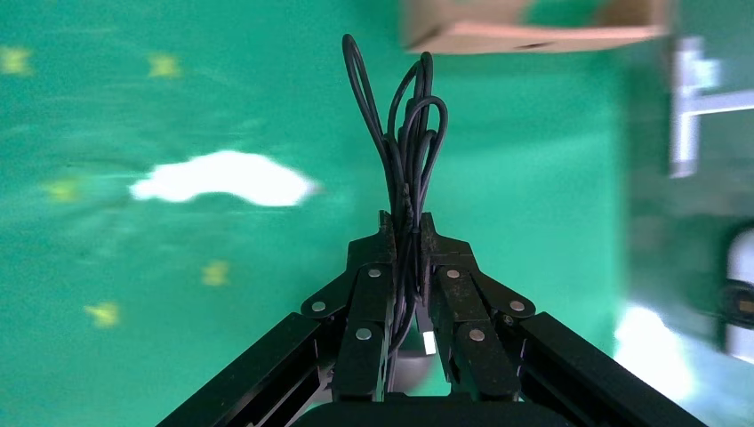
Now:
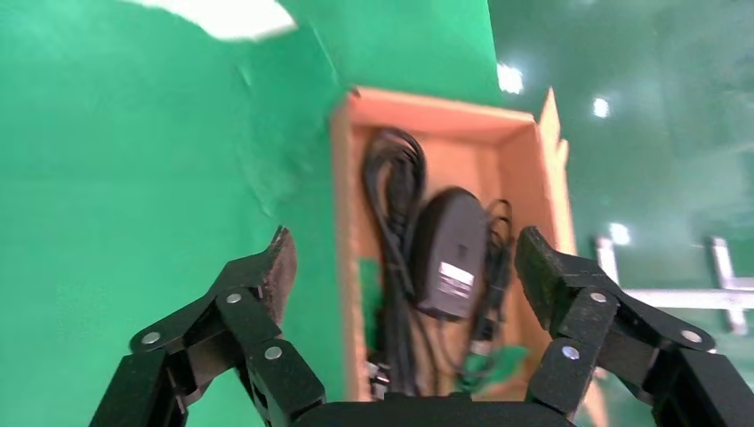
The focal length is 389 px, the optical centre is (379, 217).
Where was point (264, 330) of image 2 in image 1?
on the gripper
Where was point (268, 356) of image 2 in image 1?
on the gripper
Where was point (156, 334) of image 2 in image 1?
on the gripper
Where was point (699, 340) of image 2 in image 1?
on the gripper
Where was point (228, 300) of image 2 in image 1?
on the gripper
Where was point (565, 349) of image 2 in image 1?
on the gripper
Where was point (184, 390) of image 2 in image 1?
on the gripper
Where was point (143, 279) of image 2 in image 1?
out of view
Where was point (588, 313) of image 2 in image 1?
on the gripper
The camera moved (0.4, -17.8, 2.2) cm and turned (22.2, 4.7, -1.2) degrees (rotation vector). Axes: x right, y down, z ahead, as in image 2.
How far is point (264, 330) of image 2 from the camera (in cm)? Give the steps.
Same point in image 1: it moves with the camera, so can't triangulate
Estimated depth ≈ 9.0 cm
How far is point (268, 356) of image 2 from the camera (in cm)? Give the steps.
Same point in image 1: it moves with the camera, so can't triangulate
Estimated depth ≈ 8.2 cm
